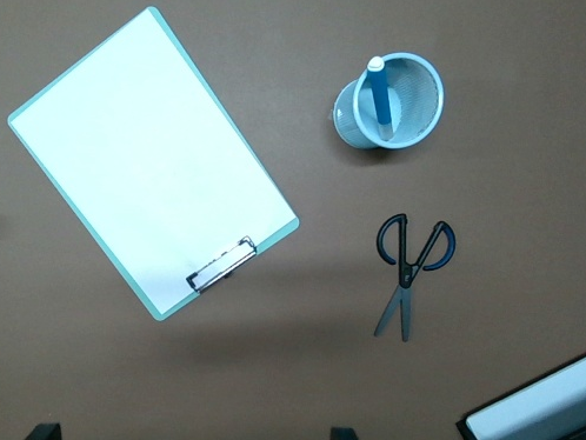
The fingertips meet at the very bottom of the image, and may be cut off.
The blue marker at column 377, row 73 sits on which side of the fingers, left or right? Going by the photo, right.
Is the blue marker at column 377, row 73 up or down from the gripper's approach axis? The gripper should go up.
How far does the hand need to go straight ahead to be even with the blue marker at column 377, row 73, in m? I'd say 0.290 m.
